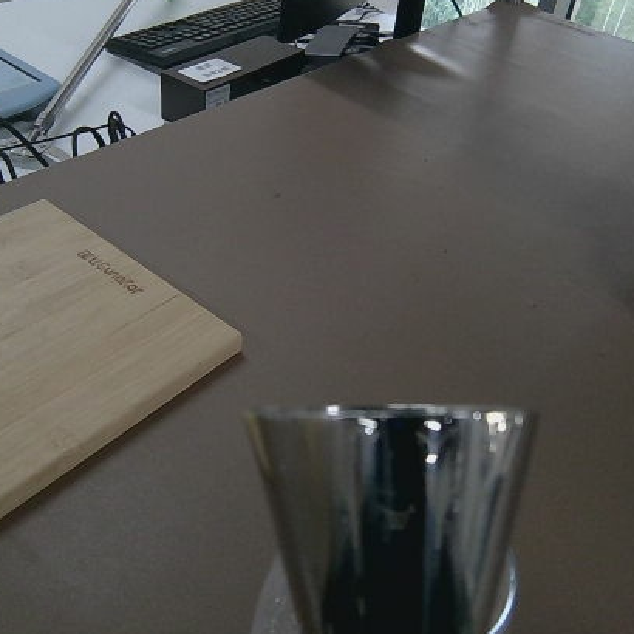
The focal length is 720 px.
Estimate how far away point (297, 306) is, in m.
0.570
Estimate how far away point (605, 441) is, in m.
0.496
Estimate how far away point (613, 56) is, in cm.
113.5
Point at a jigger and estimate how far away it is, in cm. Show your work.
Pixel: (393, 498)
Edges: (274, 524), (511, 524)
Size in pixels = 511 − 274 = 237 px
Real size ≈ 4.5 cm
Distance from the camera = focal length × real size / size in pixels = 720 × 4.5 / 237 = 13.7 cm
